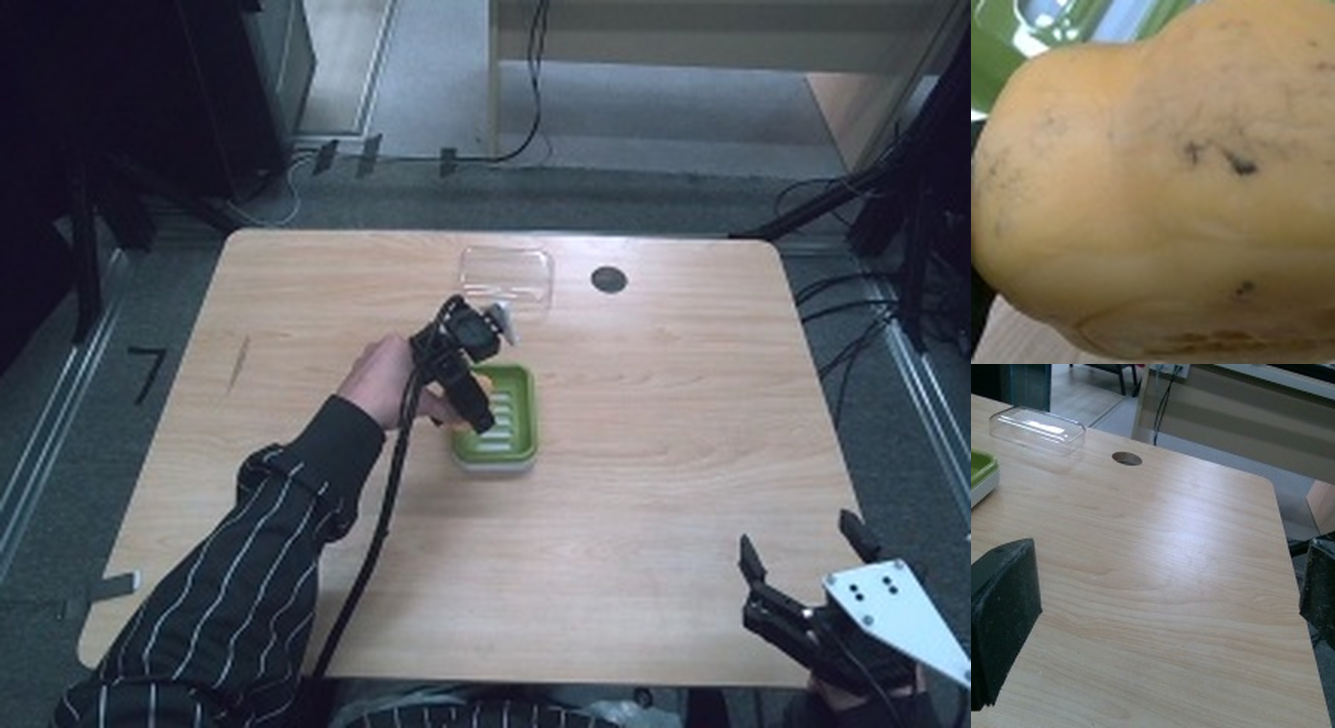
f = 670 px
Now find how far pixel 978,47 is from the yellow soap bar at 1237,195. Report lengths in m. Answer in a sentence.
The estimated distance from pixel 978,47 to the yellow soap bar at 1237,195 is 0.112 meters.
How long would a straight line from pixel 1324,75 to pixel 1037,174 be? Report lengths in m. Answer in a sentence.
Pixel 1037,174 lies at a distance from pixel 1324,75 of about 0.032 meters.
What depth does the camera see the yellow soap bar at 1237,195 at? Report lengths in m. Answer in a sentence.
The depth of the yellow soap bar at 1237,195 is 0.062 meters.
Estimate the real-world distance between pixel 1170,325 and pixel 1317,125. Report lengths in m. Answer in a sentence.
Measured in 3D, the distance from pixel 1170,325 to pixel 1317,125 is 0.027 meters.
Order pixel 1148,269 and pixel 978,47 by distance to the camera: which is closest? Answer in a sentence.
Comparing pixel 1148,269 and pixel 978,47, the smaller distance from the camera belongs to pixel 1148,269.
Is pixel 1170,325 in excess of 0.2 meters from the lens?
Nope.
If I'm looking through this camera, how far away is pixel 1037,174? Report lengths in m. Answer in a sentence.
In this image, the depth of pixel 1037,174 is roughly 0.073 meters.
